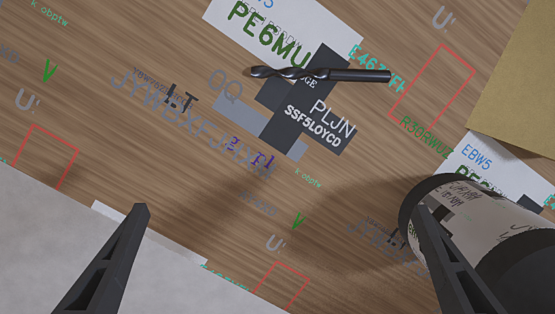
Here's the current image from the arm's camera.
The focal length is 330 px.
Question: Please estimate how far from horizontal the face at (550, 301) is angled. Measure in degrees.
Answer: 55°

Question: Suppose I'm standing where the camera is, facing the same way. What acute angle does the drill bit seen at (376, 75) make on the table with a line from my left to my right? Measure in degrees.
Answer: 2°

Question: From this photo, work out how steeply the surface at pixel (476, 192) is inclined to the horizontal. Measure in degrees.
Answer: 90°

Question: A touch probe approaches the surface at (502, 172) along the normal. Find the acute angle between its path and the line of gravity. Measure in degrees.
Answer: 0°

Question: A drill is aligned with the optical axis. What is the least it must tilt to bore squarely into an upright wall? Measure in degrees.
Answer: 74°

